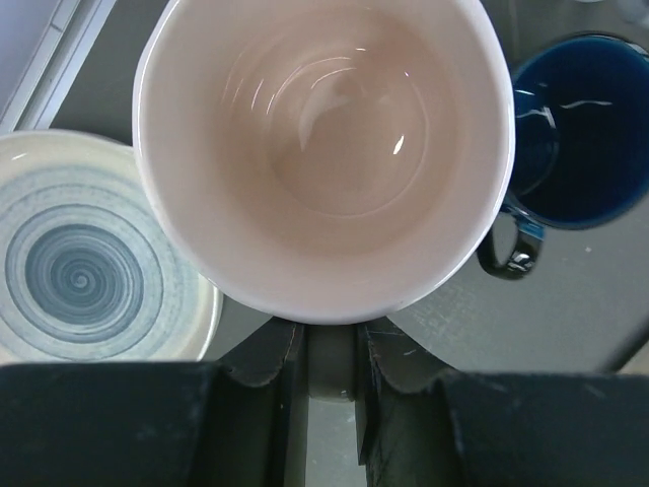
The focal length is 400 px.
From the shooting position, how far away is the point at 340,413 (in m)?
0.292

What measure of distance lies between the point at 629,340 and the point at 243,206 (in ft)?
1.033

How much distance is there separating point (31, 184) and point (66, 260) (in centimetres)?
5.1

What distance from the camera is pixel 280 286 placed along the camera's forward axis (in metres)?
0.105

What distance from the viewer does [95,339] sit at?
0.263 metres

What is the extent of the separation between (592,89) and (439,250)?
0.556 ft

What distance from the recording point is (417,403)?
0.147 ft

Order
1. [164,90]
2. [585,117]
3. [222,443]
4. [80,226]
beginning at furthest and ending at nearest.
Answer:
[80,226], [585,117], [164,90], [222,443]

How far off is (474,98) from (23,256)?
0.918 ft

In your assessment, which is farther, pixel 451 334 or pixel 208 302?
pixel 451 334

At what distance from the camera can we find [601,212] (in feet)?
0.631

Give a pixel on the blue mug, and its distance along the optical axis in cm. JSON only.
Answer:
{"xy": [568, 132], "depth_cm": 24.6}

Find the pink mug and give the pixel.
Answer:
(322, 152)

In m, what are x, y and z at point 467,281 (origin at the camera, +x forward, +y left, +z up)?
(0.280, -0.098, -0.026)

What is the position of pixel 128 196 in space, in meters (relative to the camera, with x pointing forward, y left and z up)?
(0.246, 0.126, 0.030)

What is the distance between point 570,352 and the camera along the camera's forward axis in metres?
0.294

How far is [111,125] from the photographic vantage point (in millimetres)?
247

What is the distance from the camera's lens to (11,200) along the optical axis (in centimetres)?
24.3

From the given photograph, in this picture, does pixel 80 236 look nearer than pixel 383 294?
No
